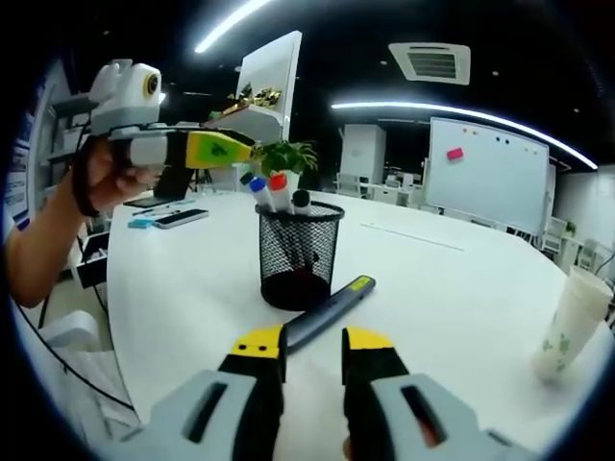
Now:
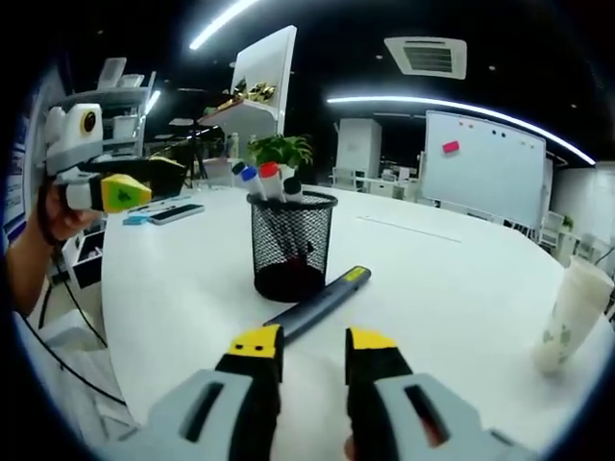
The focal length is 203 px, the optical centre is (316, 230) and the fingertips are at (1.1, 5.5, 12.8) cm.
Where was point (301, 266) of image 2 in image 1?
[307, 276]
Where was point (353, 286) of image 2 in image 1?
[358, 295]
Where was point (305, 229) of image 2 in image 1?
[312, 240]
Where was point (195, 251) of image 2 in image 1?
[201, 256]
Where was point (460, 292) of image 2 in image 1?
[462, 301]
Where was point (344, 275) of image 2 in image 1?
[349, 284]
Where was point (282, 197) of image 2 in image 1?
[291, 209]
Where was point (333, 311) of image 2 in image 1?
[338, 320]
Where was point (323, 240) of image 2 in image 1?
[329, 251]
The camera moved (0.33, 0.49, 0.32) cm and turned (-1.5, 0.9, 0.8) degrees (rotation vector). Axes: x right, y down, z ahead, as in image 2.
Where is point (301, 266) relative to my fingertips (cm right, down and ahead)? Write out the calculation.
Match in image 1: (307, 276)
Lens distortion: small
Corrected for the turn = (307, 276) rotated by (1.5, -0.9, -0.8) degrees = (304, 271)
Shift in y = 271 - 266 = 5 px, too small to triangulate
Depth ≈ 18.1 cm
Right of the camera = (x - centre x) · depth / focal length = (301 - 316) · 18.1 / 203 = -1.3 cm
Down from the camera = (y - centre y) · depth / focal length = (266 - 230) · 18.1 / 203 = 3.2 cm
From the fingertips = (right, down, depth) - fingertips = (-1.3, 3.2, 18.1) - (1.1, 5.5, 12.8) = (-2.4, -2.3, 5.3) cm
Between the fingers? no
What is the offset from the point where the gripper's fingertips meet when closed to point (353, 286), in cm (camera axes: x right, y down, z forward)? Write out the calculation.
Match in image 1: (358, 295)
Lens distortion: small
Corrected for the turn = (358, 295) rotated by (1.5, -0.9, -0.8) degrees = (355, 288)
Shift in x = 355 - 353 = 2 px, too small to triangulate
Depth ≈ 20.4 cm
Right of the camera ≈ 3.8 cm
Down from the camera ≈ 5.9 cm
From the fingertips = (right, down, depth) - fingertips = (3.8, 5.9, 20.4) - (1.1, 5.5, 12.8) = (2.7, 0.4, 7.6) cm
Between the fingers? no
